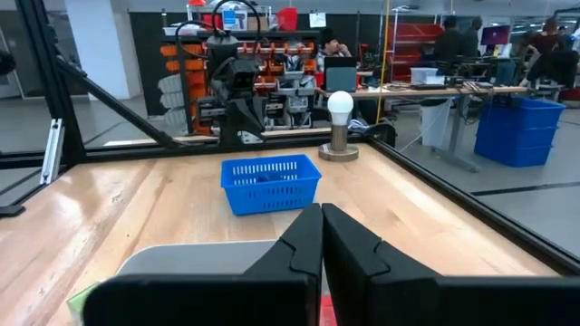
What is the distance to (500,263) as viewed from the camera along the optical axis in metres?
0.317

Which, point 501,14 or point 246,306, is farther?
point 501,14

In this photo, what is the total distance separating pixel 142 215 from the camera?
0.406 metres

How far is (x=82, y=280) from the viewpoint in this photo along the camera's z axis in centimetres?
29.9

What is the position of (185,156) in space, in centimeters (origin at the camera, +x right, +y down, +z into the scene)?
(-21.9, -1.7, 60.5)

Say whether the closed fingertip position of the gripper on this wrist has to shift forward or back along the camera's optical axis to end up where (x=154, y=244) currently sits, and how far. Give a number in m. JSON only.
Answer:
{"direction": "forward", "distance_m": 0.242}

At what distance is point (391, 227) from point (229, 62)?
15.51 inches

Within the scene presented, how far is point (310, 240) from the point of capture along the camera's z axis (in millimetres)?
74

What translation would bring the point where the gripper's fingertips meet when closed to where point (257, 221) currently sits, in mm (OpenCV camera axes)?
(-56, 58, 285)

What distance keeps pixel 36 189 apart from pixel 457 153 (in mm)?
2958

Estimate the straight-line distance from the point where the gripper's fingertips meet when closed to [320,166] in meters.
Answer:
0.447

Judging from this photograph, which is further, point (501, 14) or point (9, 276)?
point (501, 14)

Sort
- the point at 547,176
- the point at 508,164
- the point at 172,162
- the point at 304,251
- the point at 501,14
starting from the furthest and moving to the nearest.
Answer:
1. the point at 501,14
2. the point at 508,164
3. the point at 547,176
4. the point at 172,162
5. the point at 304,251

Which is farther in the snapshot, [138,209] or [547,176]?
[547,176]

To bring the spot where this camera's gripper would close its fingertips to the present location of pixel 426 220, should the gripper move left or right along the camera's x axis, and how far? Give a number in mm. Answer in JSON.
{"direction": "right", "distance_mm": 171}

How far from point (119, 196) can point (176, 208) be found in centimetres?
10.7

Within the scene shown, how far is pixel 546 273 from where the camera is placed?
0.998 feet

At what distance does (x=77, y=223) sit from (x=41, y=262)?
7.4cm

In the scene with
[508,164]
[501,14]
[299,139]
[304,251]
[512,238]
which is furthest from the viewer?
[501,14]

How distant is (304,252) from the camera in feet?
0.219

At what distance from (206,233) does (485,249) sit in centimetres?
33.5

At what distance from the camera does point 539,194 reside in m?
1.991

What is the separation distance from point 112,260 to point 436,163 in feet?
8.491

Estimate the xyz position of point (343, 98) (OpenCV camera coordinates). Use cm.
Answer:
(11.3, -14.4, 63.9)

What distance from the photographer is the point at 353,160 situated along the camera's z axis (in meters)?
0.576

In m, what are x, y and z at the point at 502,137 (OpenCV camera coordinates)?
(1.803, -0.233, 2.483)

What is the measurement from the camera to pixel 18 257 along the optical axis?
12.99 inches
